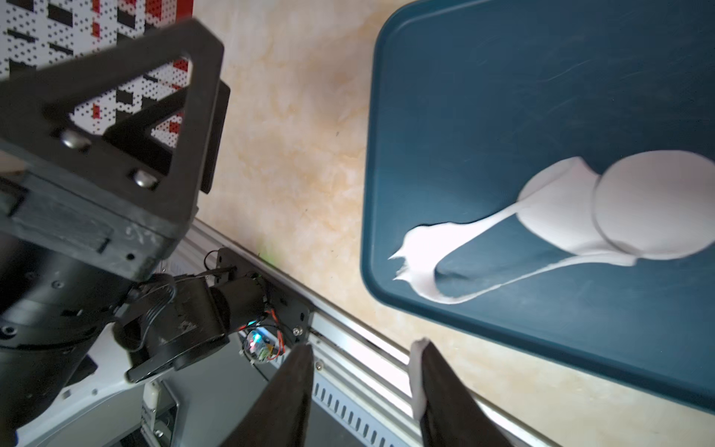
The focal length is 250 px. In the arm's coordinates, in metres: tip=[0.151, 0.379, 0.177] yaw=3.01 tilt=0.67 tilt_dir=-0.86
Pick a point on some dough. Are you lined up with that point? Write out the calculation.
Dough: at (425, 248)
Spot straight below the gripper: (448, 273)
Error right in the picture ≈ -0.021 m
Error up in the picture ≈ 0.020 m
Picture right, in the arm's axes = (cos(yaw), sin(yaw)) = (cos(3.01), sin(3.01)) = (-0.991, 0.131)
Picture up, in the arm's axes = (-sin(yaw), cos(yaw)) = (-0.131, -0.991)
Move = error right * picture right + error up * picture up = -0.021 * (-0.991, 0.131) + 0.020 * (-0.131, -0.991) = (0.018, -0.023) m
Goal = tip + move = (0.151, 0.379) + (0.018, -0.023) = (0.169, 0.356) m
Distance to move = sqrt(0.018^2 + (-0.023)^2) = 0.029 m
Lined up (within 0.02 m)? 0.029 >= 0.02, so no
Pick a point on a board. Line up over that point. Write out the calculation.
Board: at (503, 77)
Spot straight below the gripper: (448, 273)
Error right in the picture ≈ 0.041 m
Error up in the picture ≈ 0.156 m
Picture right, in the arm's axes = (cos(yaw), sin(yaw)) = (cos(3.01), sin(3.01)) = (-0.991, 0.131)
Picture up, in the arm's axes = (-sin(yaw), cos(yaw)) = (-0.131, -0.991)
Move = error right * picture right + error up * picture up = 0.041 * (-0.991, 0.131) + 0.156 * (-0.131, -0.991) = (-0.061, -0.149) m
Goal = tip + move = (0.151, 0.379) + (-0.061, -0.149) = (0.090, 0.230) m
Distance to move = sqrt((-0.061)^2 + (-0.149)^2) = 0.161 m
Lined up before moving (within 0.02 m)? 0.161 >= 0.02, so no
